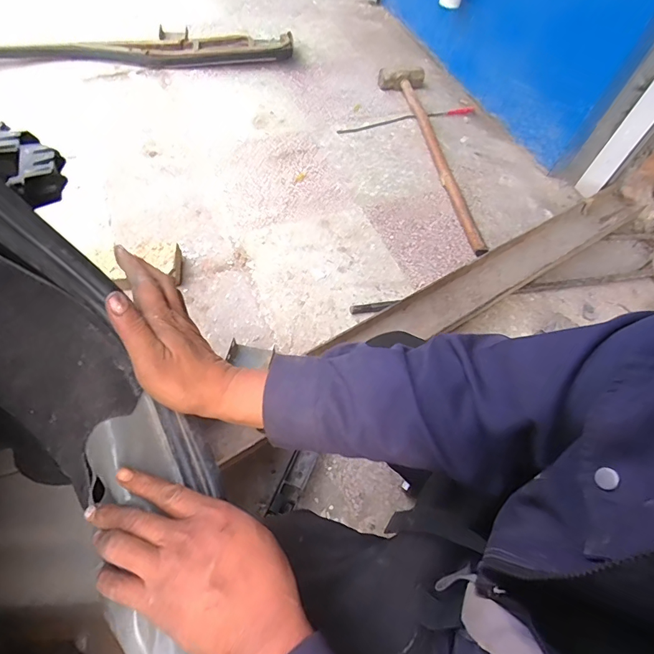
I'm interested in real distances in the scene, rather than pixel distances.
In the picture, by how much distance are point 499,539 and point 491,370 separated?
13.1 cm

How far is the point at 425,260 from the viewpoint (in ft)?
3.864

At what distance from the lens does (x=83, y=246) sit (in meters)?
1.115

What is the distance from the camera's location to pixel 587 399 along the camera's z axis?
0.283 metres

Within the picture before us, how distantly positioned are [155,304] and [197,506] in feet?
0.596

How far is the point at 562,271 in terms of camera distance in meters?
1.161

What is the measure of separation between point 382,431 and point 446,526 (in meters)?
0.160

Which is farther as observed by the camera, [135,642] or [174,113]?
[174,113]

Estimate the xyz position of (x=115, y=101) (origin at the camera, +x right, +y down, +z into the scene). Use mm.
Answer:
(-743, -791, 1468)

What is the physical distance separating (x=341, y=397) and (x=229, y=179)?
43.37 inches

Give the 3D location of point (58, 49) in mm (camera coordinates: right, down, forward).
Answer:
(-1010, -1045, 1575)

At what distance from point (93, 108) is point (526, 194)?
1.508m

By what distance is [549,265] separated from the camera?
3.747 ft

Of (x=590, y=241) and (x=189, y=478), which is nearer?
(x=189, y=478)

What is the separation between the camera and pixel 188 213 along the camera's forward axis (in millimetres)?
1204

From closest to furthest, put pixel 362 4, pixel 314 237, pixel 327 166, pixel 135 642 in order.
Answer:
pixel 135 642
pixel 314 237
pixel 327 166
pixel 362 4

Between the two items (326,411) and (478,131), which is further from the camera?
(478,131)

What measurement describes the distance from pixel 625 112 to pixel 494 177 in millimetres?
373

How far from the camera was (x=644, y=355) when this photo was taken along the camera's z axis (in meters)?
0.268

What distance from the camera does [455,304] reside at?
1.079 meters

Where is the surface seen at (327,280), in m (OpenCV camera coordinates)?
(0.001, -0.124, 1.117)

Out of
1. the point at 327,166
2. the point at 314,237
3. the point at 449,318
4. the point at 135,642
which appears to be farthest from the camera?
the point at 327,166

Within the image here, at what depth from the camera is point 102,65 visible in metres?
1.552
